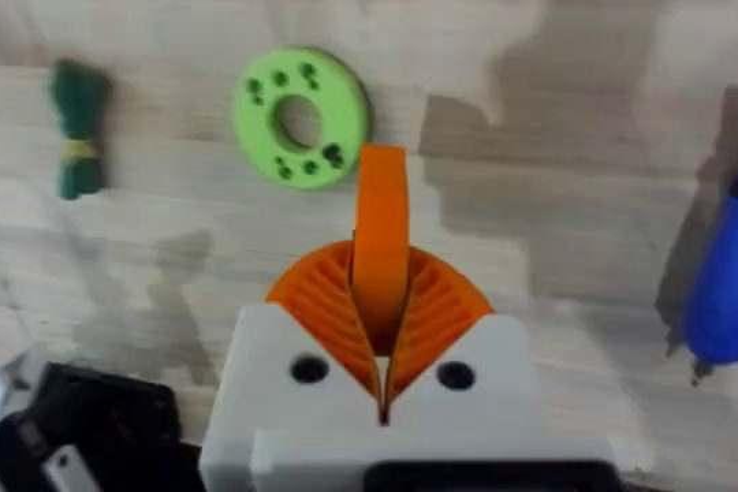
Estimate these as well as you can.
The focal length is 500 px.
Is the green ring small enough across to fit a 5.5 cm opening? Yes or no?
no
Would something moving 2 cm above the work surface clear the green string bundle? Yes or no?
no
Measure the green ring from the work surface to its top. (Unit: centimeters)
2.1 cm
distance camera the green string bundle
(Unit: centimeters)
34.4 cm
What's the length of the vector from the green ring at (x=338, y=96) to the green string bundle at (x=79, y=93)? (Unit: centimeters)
18.6 cm
